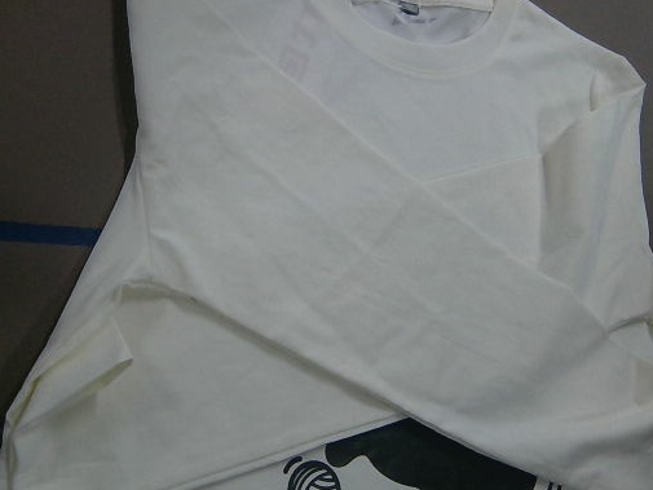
Q: How far into the scene is point (x=272, y=261), counting from the camera, in centimeters?
A: 35.4 centimetres, roughly.
Q: Quick one: point (x=27, y=58) or point (x=581, y=175), which is farther out from the camera?
A: point (x=581, y=175)
Q: What's the distance to point (x=567, y=308) from the camera position, in centimeters?
A: Roughly 43.5 centimetres from the viewpoint.
Q: Distance of point (x=202, y=274) from the lens, in centimeters?
A: I'd say 33.4 centimetres.
Q: I'm wondering how far point (x=272, y=261) is from point (x=596, y=170). Use centimeters.
A: 26.6 centimetres or so.
Q: What is the Euclidean distance between point (x=202, y=274) and point (x=581, y=175), in centimeters?
A: I'd say 29.1 centimetres.
Q: Determine whether point (x=57, y=52) is positioned at a distance of less than 60 centimetres from the camera.
A: Yes
